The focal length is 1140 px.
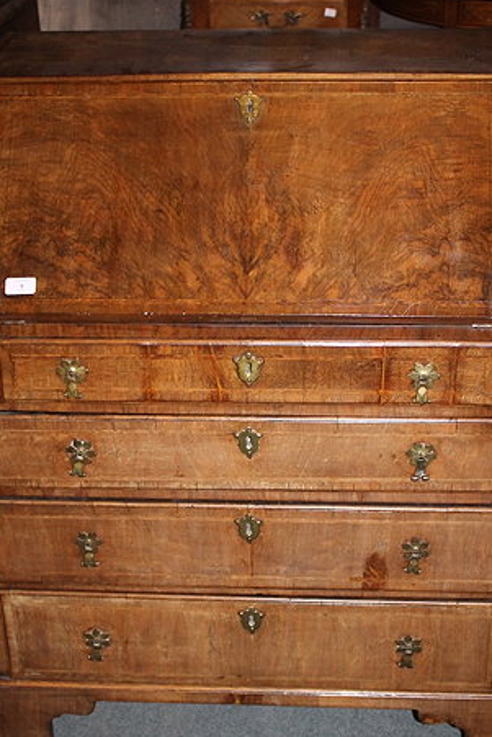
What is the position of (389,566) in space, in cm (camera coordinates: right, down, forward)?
(32, 44, 253)

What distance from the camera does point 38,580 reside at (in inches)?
103

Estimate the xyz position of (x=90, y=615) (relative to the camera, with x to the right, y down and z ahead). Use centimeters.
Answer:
(-36, 58, 264)

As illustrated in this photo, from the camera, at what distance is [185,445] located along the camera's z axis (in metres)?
2.42

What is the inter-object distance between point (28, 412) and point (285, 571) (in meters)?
0.68

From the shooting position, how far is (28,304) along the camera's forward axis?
2292mm

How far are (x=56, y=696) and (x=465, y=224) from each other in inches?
58.0

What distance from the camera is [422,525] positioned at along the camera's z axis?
247 cm

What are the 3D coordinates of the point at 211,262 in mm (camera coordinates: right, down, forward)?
(-69, -213, 2296)

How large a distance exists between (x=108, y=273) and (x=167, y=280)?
12 centimetres

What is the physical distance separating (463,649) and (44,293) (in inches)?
49.2

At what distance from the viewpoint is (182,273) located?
2292mm

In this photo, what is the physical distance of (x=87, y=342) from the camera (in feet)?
7.58

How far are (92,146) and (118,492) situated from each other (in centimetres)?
74

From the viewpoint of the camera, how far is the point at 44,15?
618 centimetres

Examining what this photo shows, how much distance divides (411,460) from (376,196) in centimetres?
55

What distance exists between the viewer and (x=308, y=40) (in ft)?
8.73

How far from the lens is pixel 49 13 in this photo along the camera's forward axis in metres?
6.23
